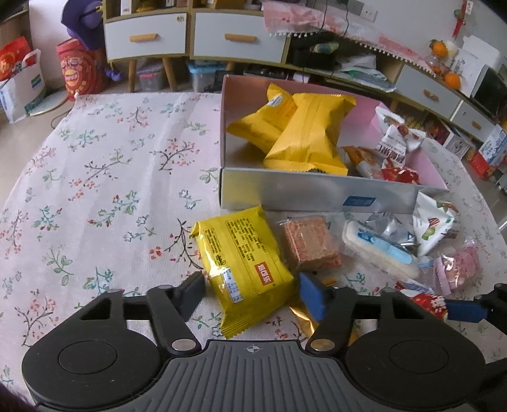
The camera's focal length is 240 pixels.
[INFO] dist the big yellow bag at (x=250, y=280) to the grey box at (x=247, y=185) (meters): 0.07
[INFO] the white rice cracker packet at (x=435, y=219) or the red label at (x=261, y=268) farther away: white rice cracker packet
[INFO] the big yellow bag at (x=250, y=280) size along longest axis (meters): 0.08
[INFO] the big yellow bag at (x=250, y=280)_width (meters): 0.05
[INFO] measured distance the red label at (x=261, y=268) to the white rice cracker packet at (x=435, y=219) (meters): 0.18
